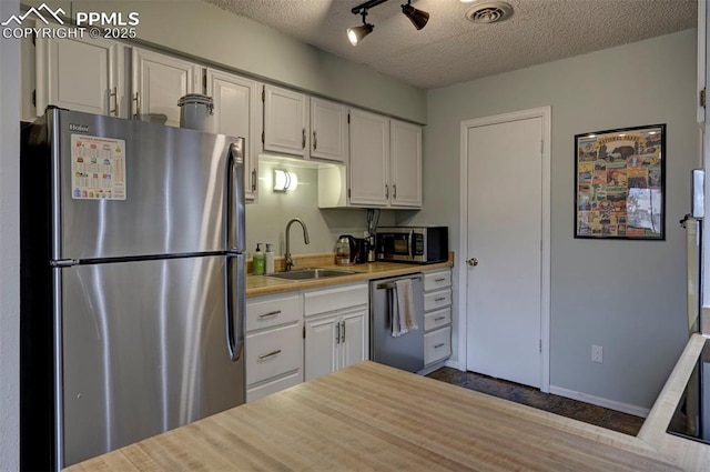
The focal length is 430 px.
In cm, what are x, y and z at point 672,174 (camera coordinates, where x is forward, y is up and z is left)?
(268, 38, -196)

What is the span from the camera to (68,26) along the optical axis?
1870 millimetres

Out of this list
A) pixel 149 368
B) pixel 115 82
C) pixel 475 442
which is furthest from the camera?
pixel 115 82

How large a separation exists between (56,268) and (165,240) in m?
0.38

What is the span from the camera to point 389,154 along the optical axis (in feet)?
11.8

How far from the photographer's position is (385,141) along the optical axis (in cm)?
355

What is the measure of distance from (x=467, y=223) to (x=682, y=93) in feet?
5.40

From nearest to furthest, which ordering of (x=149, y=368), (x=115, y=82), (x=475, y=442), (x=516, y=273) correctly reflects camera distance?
1. (x=475, y=442)
2. (x=149, y=368)
3. (x=115, y=82)
4. (x=516, y=273)

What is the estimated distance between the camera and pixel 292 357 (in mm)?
2443

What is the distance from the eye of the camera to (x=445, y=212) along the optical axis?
3.80 metres

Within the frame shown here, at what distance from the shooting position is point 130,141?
64.7 inches

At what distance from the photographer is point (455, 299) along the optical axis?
3.73 meters

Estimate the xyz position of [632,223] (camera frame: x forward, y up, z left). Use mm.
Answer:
(2826, 80, -1811)

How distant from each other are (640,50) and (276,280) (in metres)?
2.74

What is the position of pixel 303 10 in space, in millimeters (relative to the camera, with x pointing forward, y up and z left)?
(2387, 1239, 284)

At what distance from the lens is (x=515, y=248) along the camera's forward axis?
3.38m

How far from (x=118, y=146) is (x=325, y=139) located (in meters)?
1.63

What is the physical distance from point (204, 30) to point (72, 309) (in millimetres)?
1571

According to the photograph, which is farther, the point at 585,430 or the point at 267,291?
the point at 267,291

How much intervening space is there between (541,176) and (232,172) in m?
2.33

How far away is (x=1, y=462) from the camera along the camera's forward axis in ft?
4.44

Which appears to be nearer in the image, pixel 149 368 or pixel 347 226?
pixel 149 368

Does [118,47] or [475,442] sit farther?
[118,47]
